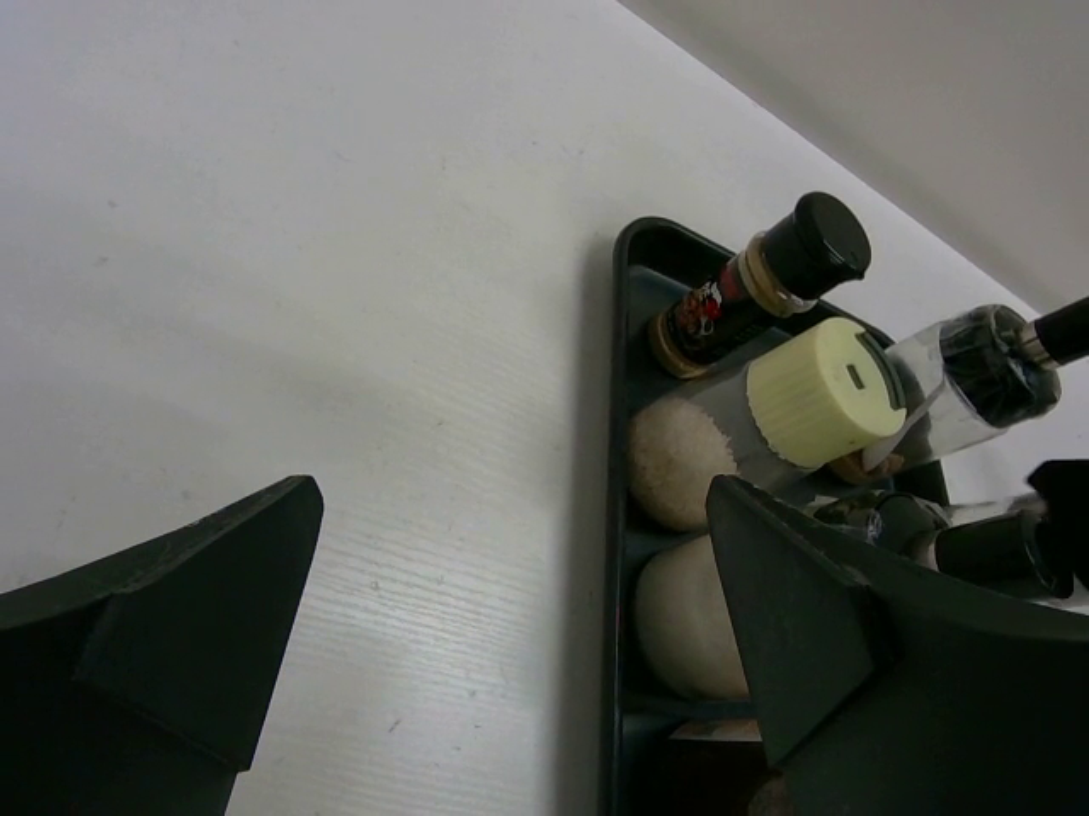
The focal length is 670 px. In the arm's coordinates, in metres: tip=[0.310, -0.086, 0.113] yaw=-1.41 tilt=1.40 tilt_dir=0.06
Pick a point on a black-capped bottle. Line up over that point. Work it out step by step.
Black-capped bottle: at (814, 250)
Where the gripper would land: (367, 587)
Gap right in the picture ~ 0.131 m
Gap up in the picture ~ 0.126 m
Picture right, in the arm's axes = (cos(yaw), sin(yaw)) = (cos(-1.41), sin(-1.41)) = (0.160, -0.987)
Picture up, in the arm's axes = (-sin(yaw), cos(yaw)) = (0.987, 0.160)
Move = gap right * picture right + gap up * picture up = 0.131 * (0.160, -0.987) + 0.126 * (0.987, 0.160) = (0.145, -0.109) m
Target = tip + move = (0.310, -0.086) + (0.145, -0.109) = (0.455, -0.195) m
Distance to move = sqrt(0.145**2 + (-0.109)**2) = 0.181 m
Lined up to begin with (within 0.02 m)? 0.181 >= 0.02, so no
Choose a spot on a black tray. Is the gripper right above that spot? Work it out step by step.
Black tray: at (659, 259)
Where the gripper would land: (367, 587)
Gap right in the picture ~ 0.134 m
Gap up in the picture ~ 0.191 m
Picture right, in the arm's axes = (cos(yaw), sin(yaw)) = (cos(-1.41), sin(-1.41)) = (0.160, -0.987)
Picture up, in the arm's axes = (-sin(yaw), cos(yaw)) = (0.987, 0.160)
Move = gap right * picture right + gap up * picture up = 0.134 * (0.160, -0.987) + 0.191 * (0.987, 0.160) = (0.210, -0.102) m
Target = tip + move = (0.310, -0.086) + (0.210, -0.102) = (0.520, -0.188) m
Distance to move = sqrt(0.210**2 + (-0.102)**2) = 0.233 m
Lined up (within 0.02 m)? 0.233 >= 0.02, so no
